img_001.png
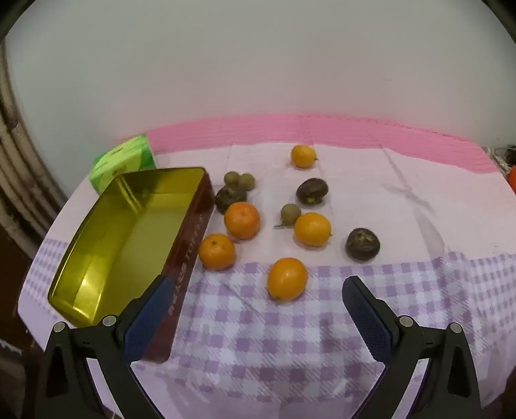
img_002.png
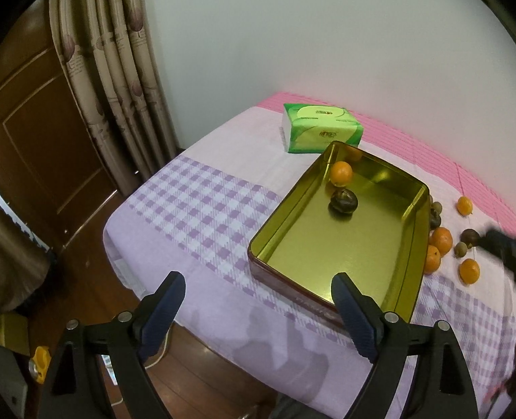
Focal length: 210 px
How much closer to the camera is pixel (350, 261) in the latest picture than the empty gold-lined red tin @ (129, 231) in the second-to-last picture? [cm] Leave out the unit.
3.9
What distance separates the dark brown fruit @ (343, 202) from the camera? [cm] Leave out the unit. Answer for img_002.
26.0
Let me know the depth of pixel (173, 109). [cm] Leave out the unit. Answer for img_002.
92.5
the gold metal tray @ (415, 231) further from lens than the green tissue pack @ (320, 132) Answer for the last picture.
No
